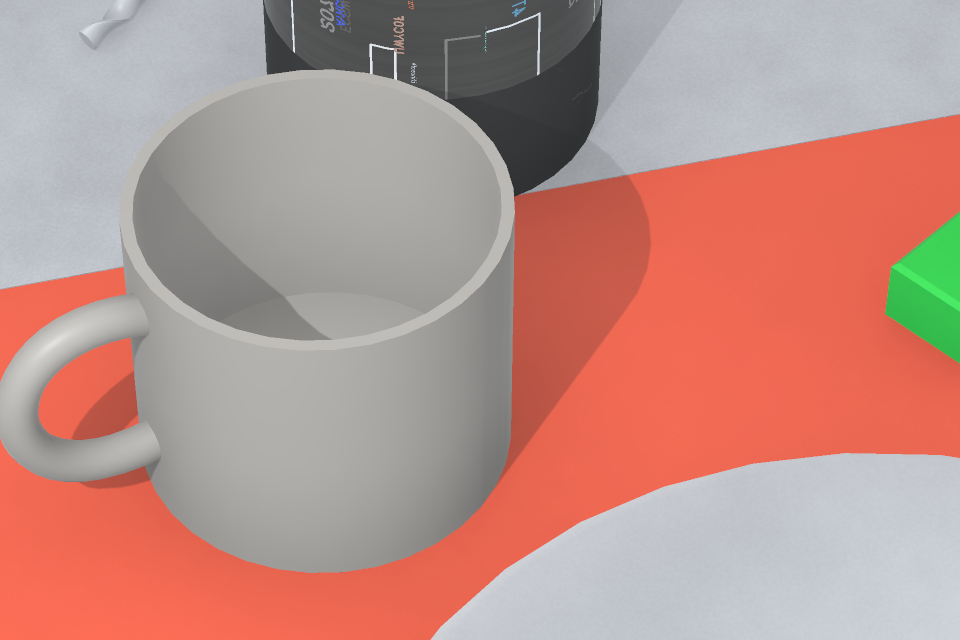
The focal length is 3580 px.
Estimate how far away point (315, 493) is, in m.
0.821
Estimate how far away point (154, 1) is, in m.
0.978
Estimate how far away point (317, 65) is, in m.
0.900
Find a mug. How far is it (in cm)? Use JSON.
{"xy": [302, 258], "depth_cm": 88.9}
